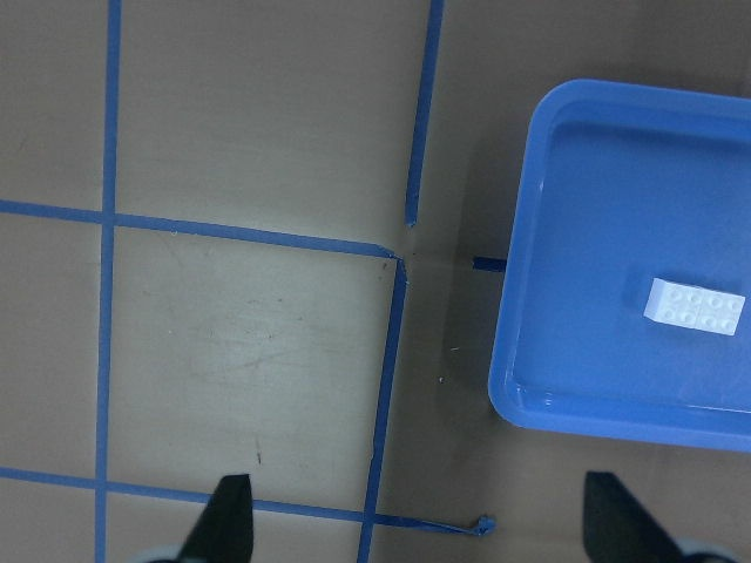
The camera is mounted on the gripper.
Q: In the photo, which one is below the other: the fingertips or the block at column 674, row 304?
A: In the photo, the fingertips are below the block at column 674, row 304.
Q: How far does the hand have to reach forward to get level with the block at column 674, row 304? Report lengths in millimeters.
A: Looks like 265 mm.
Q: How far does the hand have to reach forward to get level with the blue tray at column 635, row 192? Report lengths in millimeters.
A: Looks like 276 mm.
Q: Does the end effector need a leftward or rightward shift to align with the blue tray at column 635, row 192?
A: For the blue tray at column 635, row 192, it's right.
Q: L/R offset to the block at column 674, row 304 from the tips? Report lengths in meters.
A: I'd say 0.218 m right.
